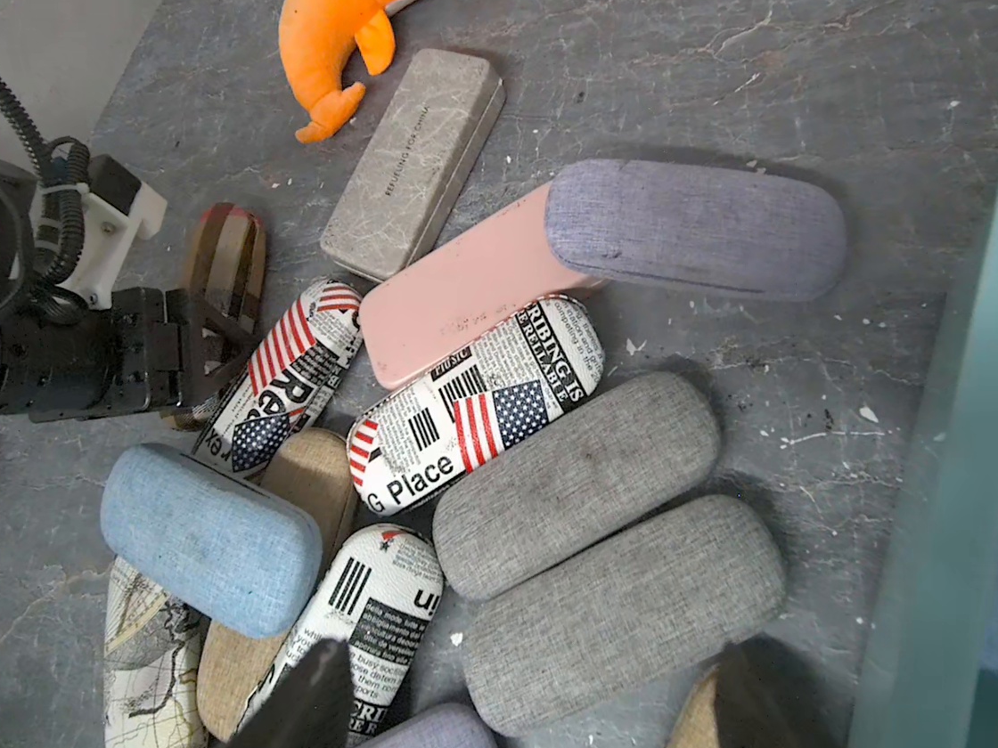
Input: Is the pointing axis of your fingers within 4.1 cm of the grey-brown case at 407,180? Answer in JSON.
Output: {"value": false}
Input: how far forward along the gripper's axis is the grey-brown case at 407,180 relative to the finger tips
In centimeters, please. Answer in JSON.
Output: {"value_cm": 34.4}
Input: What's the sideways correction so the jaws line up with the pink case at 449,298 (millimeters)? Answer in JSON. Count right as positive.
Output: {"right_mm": -58}
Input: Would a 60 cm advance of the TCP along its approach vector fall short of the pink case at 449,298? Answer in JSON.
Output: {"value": false}
